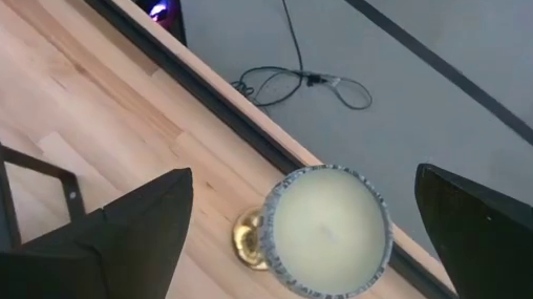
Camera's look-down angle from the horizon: 74 deg
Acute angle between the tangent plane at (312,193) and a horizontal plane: 6 deg
